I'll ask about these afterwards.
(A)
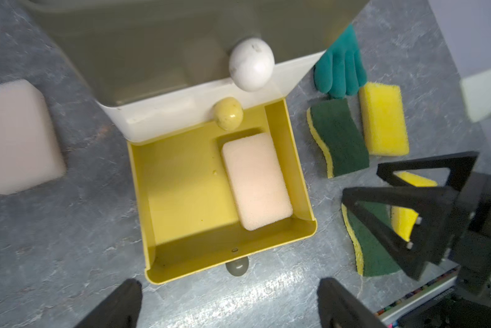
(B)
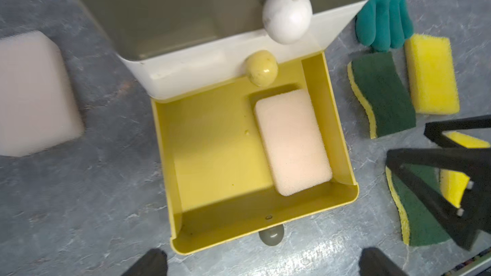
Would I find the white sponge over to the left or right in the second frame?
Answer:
Left
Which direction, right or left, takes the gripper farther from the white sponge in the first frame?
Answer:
Right
